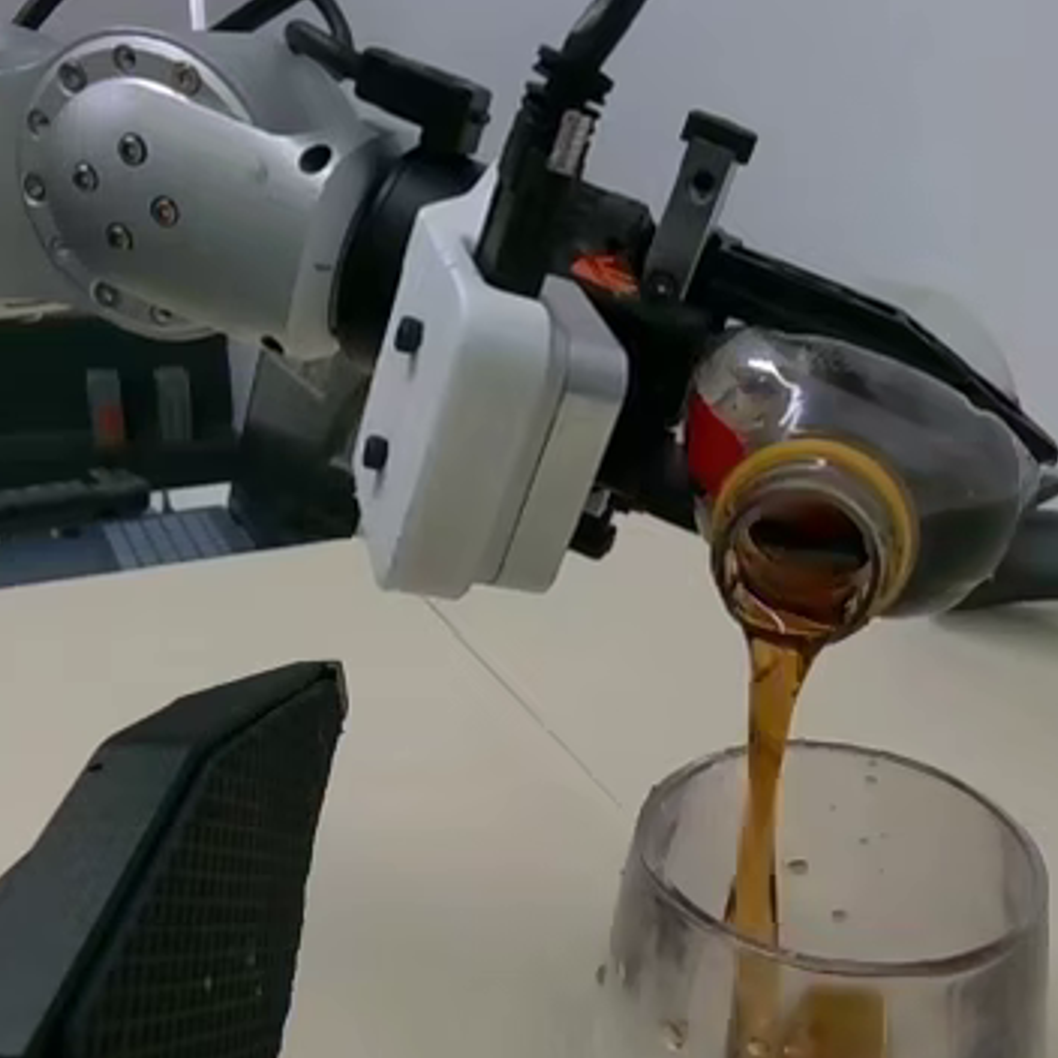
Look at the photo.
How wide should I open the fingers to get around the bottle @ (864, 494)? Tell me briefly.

Roughly 5.3 centimetres.

